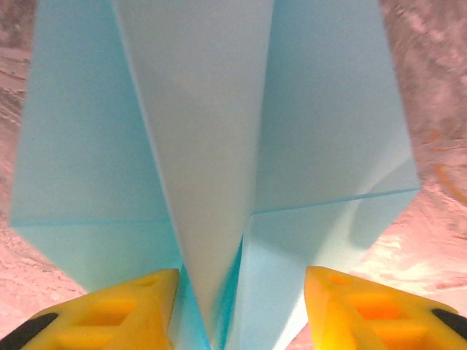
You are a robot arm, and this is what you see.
Lining my fingers up with the light-blue paper seen at <221, 141> takes a sideways move of 7 mm to the left.
The gripper's remaining advance to be level with the light-blue paper seen at <221, 141> is 20 mm.
In the end effector frame, the vertical misalignment between the approach axis and the light-blue paper seen at <221, 141> is 41 mm up.
